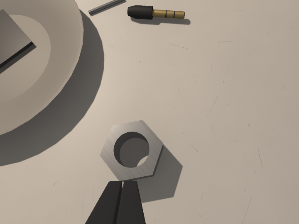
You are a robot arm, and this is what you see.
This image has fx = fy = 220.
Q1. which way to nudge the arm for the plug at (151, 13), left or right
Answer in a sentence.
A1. Relative to the gripper, the plug at (151, 13) is on the right.

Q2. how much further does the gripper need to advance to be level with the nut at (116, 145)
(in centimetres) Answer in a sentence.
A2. Moving straight along its axis, the tool tip reaches the level of the nut at (116, 145) after 5.6 centimetres.

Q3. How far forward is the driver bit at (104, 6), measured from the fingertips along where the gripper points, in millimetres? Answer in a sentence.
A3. The driver bit at (104, 6) lies ahead of the gripper tips, along the gripper axis, by 139 millimetres.

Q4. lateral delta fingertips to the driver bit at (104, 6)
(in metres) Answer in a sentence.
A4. Laterally, the driver bit at (104, 6) lies away from the gripper tips by 0.028 metres to the left.

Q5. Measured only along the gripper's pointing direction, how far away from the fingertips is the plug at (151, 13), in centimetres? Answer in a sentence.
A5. The approach-axis offset between the TCP and the plug at (151, 13) is 12.0 centimetres.

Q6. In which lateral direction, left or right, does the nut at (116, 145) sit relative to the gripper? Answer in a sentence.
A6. Horizontally, the nut at (116, 145) is offset from the gripper to the left.

